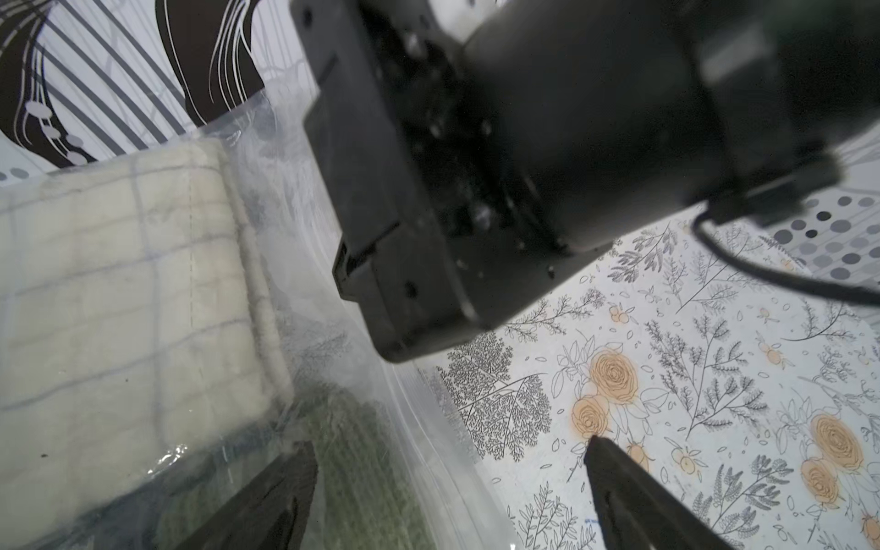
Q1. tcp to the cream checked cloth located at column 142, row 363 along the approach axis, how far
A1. 0.06 m more.

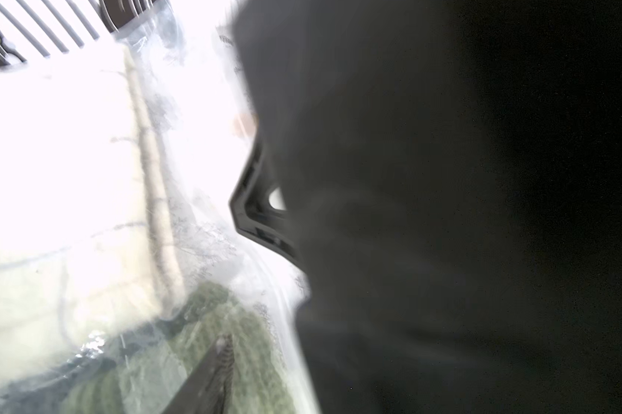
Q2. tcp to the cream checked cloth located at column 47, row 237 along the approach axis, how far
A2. 0.06 m more.

